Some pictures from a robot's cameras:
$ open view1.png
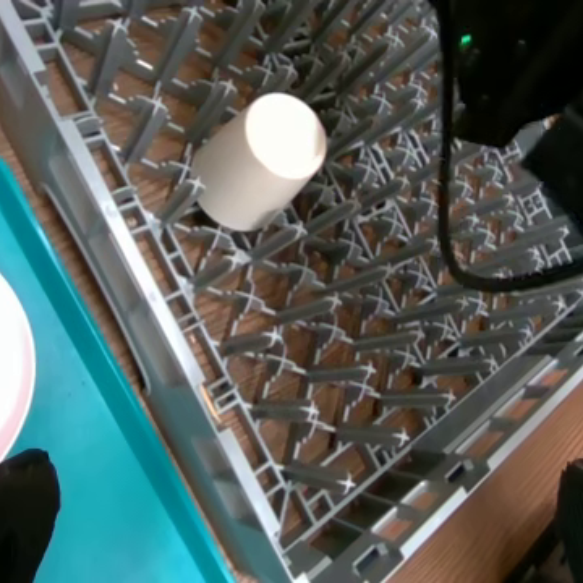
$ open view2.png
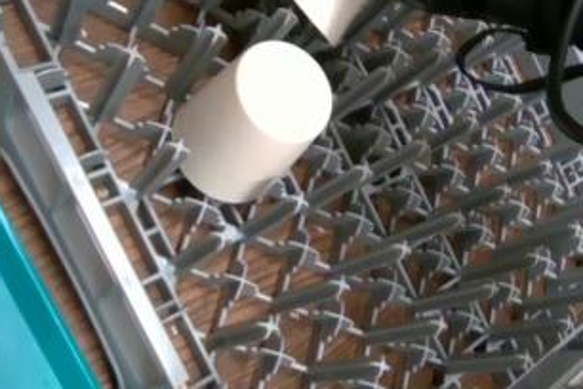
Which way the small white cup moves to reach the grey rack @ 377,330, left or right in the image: right.
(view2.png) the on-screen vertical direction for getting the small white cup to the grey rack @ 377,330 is down
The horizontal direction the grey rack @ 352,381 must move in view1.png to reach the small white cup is left.
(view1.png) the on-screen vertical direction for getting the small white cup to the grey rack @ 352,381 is down
